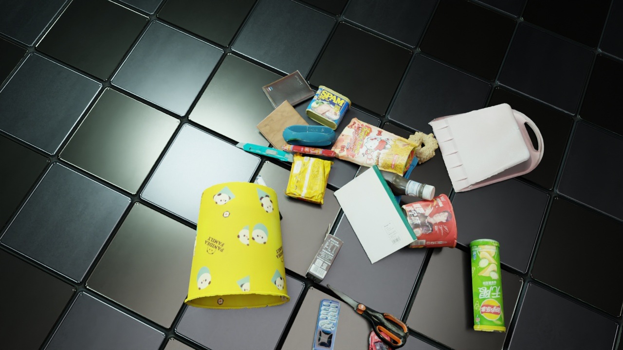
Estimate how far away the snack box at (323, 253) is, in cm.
108.3
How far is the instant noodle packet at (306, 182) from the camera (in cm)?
117.8
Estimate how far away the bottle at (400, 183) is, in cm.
113.0
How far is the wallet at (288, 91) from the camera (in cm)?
126.7
